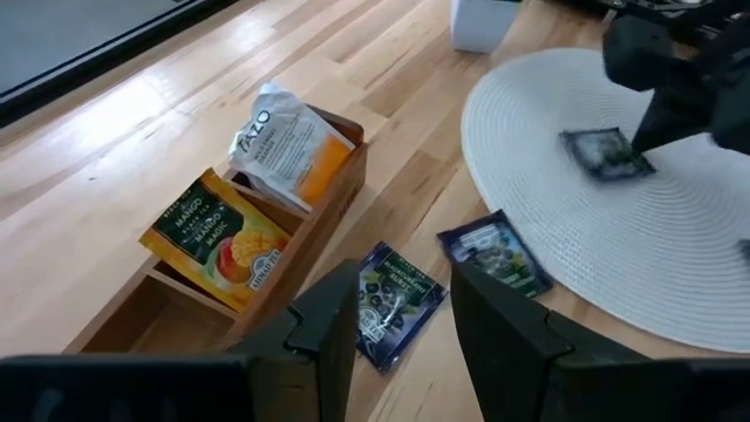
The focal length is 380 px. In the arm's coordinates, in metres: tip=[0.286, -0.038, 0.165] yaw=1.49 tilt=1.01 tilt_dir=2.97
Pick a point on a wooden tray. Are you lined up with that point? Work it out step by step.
Wooden tray: at (170, 320)
Where the gripper would land if lowered vertically: (359, 402)
Offset right in the image ≈ -0.129 m
Offset up in the image ≈ 0.047 m
Image right, in the arm's axes = (cos(yaw), sin(yaw)) = (cos(1.49), sin(1.49)) = (0.081, 0.997)
Image up, in the arm's axes = (-sin(yaw), cos(yaw)) = (-0.997, 0.081)
Move = offset right * image right + offset up * image up = -0.129 * (0.081, 0.997) + 0.047 * (-0.997, 0.081) = (-0.057, -0.125) m
New position = tip + move = (0.286, -0.038) + (-0.057, -0.125) = (0.229, -0.163) m
Distance to move = sqrt((-0.057)^2 + (-0.125)^2) = 0.137 m
Lined up (within 0.02 m)? 0.137 >= 0.02, so no
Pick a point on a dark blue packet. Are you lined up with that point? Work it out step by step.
Dark blue packet: at (402, 294)
Where the gripper would land if lowered vertically: (359, 402)
Offset right in the image ≈ 0.028 m
Offset up in the image ≈ 0.072 m
Image right, in the arm's axes = (cos(yaw), sin(yaw)) = (cos(1.49), sin(1.49)) = (0.081, 0.997)
Image up, in the arm's axes = (-sin(yaw), cos(yaw)) = (-0.997, 0.081)
Move = offset right * image right + offset up * image up = 0.028 * (0.081, 0.997) + 0.072 * (-0.997, 0.081) = (-0.070, 0.034) m
New position = tip + move = (0.286, -0.038) + (-0.070, 0.034) = (0.216, -0.004) m
Distance to move = sqrt((-0.070)^2 + 0.034^2) = 0.078 m
Lined up (within 0.02 m)? 0.078 >= 0.02, so no
